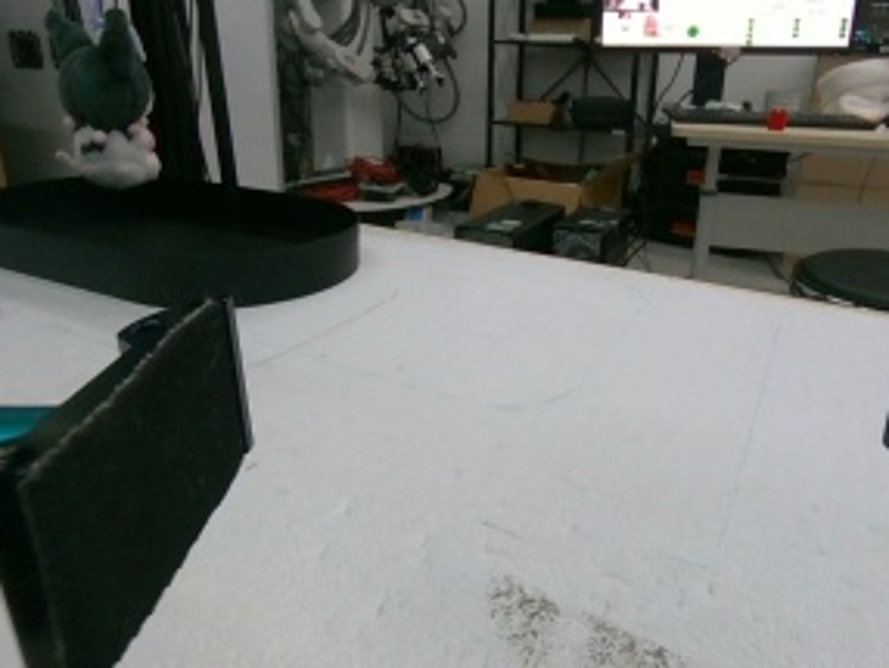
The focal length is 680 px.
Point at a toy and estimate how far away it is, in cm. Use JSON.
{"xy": [104, 73], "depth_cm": 45.2}
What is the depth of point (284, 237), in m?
0.49
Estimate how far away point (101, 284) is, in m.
0.38
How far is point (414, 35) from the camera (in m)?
3.05
